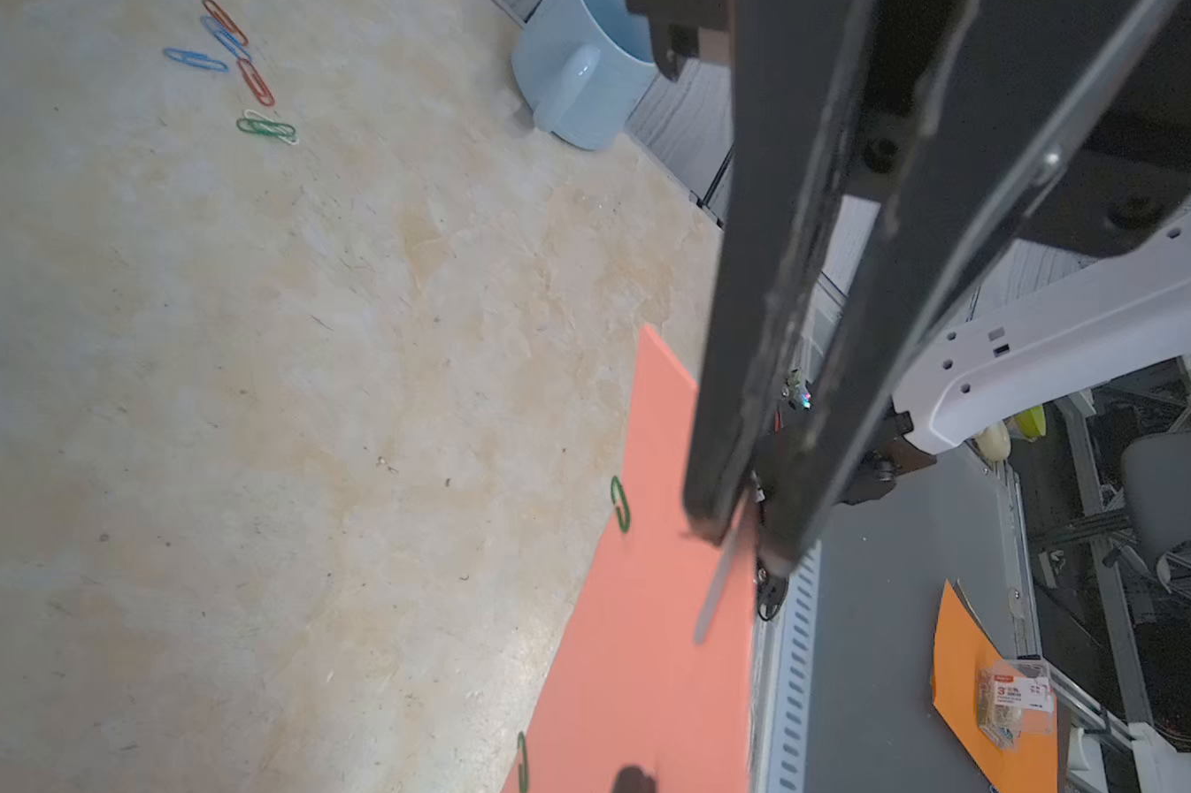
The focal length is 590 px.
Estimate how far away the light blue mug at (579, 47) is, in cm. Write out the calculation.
Actual size ≈ 9.8 cm
Edges: (531, 17), (646, 88)
Size in the image = √((646 - 531)² + (88 - 17)²) = 135 px
Distance = focal length · actual size / size in the image = 590 · 9.8 / 135 = 42.8 cm
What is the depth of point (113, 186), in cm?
27.6
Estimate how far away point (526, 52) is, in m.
0.461
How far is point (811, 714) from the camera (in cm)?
46.6
